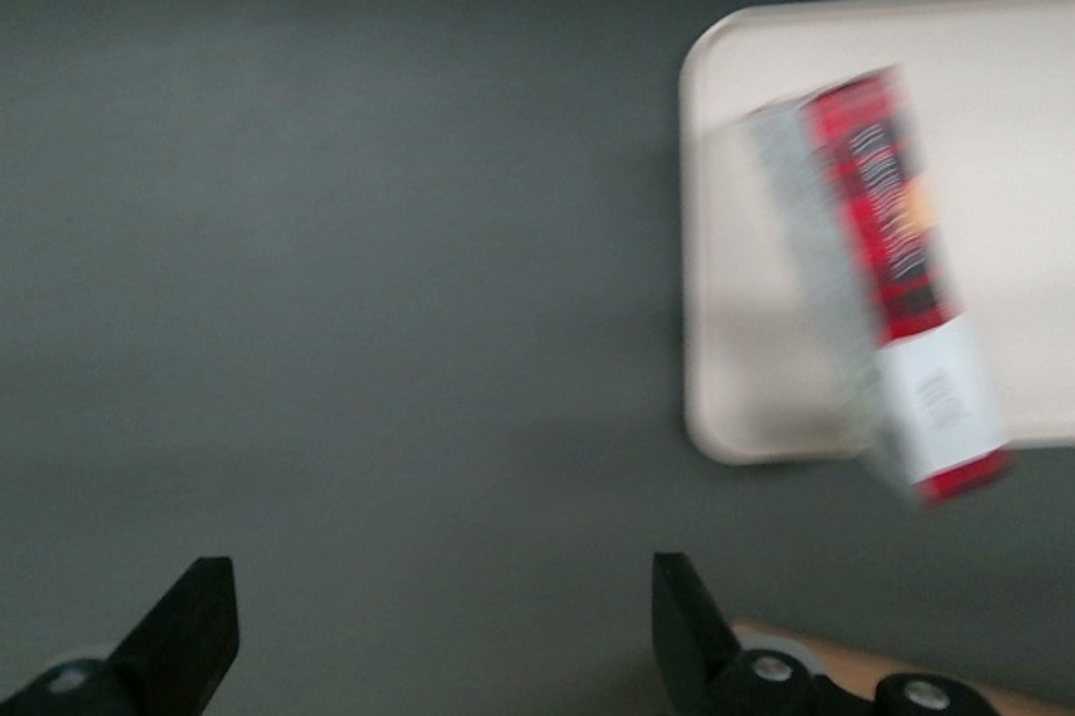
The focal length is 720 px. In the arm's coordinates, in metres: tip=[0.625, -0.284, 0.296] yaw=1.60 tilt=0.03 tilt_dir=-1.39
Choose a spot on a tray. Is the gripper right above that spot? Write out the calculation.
Tray: pixel (735, 249)
Where the gripper would land: (483, 334)
Offset right in the picture ~ 0.155 m
Offset up in the picture ~ 0.052 m
Picture right, in the arm's axes = (cos(yaw), sin(yaw)) = (cos(1.60), sin(1.60)) = (-0.029, 1.000)
Picture up, in the arm's axes = (-sin(yaw), cos(yaw)) = (-1.000, -0.029)
Move = offset right * picture right + offset up * picture up = 0.155 * (-0.029, 1.000) + 0.052 * (-1.000, -0.029) = (-0.056, 0.153) m
New position = tip + move = (0.625, -0.284) + (-0.056, 0.153) = (0.569, -0.131) m
Length of the move = sqrt((-0.056)**2 + 0.153**2) = 0.163 m
Lined up (within 0.02 m)? 0.163 >= 0.02, so no
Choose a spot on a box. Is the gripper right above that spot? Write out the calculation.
Box: pixel (891, 275)
Where the gripper would land: (483, 334)
Offset right in the picture ~ 0.190 m
Offset up in the picture ~ 0.046 m
Picture right, in the arm's axes = (cos(yaw), sin(yaw)) = (cos(1.60), sin(1.60)) = (-0.029, 1.000)
Picture up, in the arm's axes = (-sin(yaw), cos(yaw)) = (-1.000, -0.029)
Move = offset right * picture right + offset up * picture up = 0.190 * (-0.029, 1.000) + 0.046 * (-1.000, -0.029) = (-0.052, 0.189) m
New position = tip + move = (0.625, -0.284) + (-0.052, 0.189) = (0.573, -0.095) m
Length of the move = sqrt((-0.052)**2 + 0.189**2) = 0.196 m
Lined up (within 0.02 m)? 0.196 >= 0.02, so no
